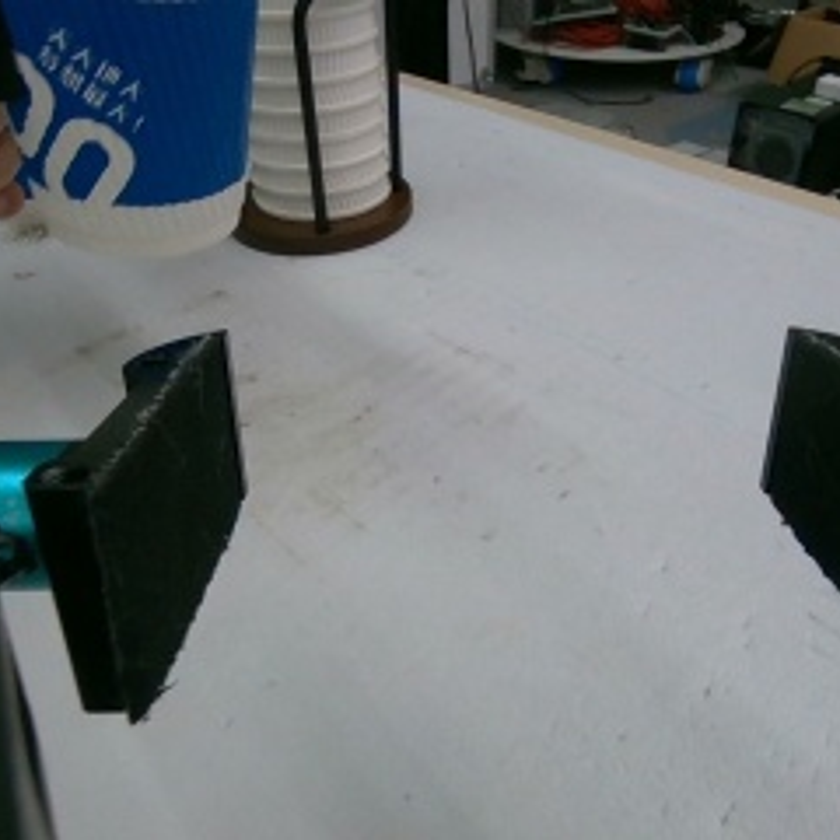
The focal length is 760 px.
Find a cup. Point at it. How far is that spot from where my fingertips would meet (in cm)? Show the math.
Where the fingertips would meet: at (504, 463), depth ~ 11.2 cm
Cup: at (138, 64), depth ~ 17.6 cm
Ahead = object depth - fingertip depth = 17.6 - 11.2 = 6.4 cm
Right of the fingertips ~ -8.0 cm
Down from the fingertips ~ -8.9 cm
Total distance = sqrt(ahead**2 + right**2 + down**2) = sqrt(6.4**2 + (-8.0)**2 + (-8.9)**2) = 13.6 cm
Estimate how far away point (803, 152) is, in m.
1.510
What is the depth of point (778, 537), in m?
0.244
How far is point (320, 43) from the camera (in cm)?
35.8
